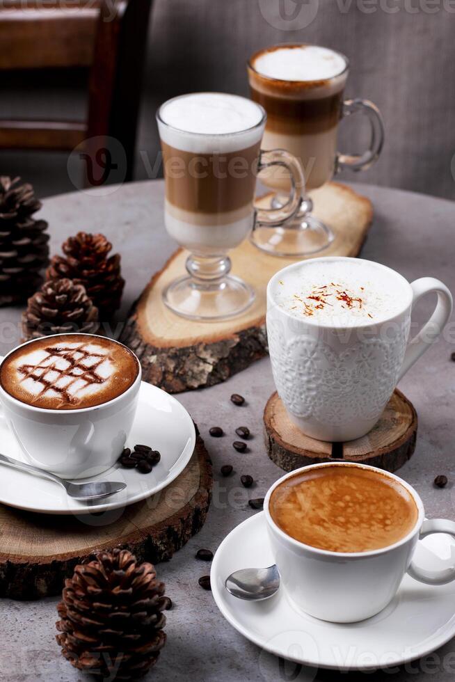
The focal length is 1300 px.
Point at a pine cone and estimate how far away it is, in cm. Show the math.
Position in the image: (91, 270)
Opposite edges: (67, 239), (119, 307)
Size in pixels = sqrt((119 - 67)^2 + (307 - 239)^2) = 86 px
True size: about 6.4 cm
Distance = focal length * true size / size in pixels = 1300 * 6.4 / 86 = 96.7 cm
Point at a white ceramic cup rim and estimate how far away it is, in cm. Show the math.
Position in the image: (346, 553)
Opposite edges: (264, 510), (424, 517)
Size in pixels = sqrt((424 - 264)^2 + (517 - 510)^2) = 160 px
True size: about 8.5 cm
Distance = focal length * true size / size in pixels = 1300 * 8.5 / 160 = 69.1 cm
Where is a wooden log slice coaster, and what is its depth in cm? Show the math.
Position in the image: (239, 335)
Opposite edges: (143, 372), (366, 199)
Size in pixels = sqrt((366 - 143)^2 + (372 - 199)^2) = 282 px
True size: about 20.7 cm
Distance = focal length * true size / size in pixels = 1300 * 20.7 / 282 = 95.4 cm
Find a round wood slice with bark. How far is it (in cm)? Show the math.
Position in the image: (360, 450)
Opposite edges: (265, 440), (415, 436)
Size in pixels = sqrt((415 - 265)^2 + (440 - 436)^2) = 150 px
True size: about 9.7 cm
Distance = focal length * true size / size in pixels = 1300 * 9.7 / 150 = 84.1 cm
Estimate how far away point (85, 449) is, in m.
0.769
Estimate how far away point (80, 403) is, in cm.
76.3
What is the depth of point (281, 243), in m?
1.074
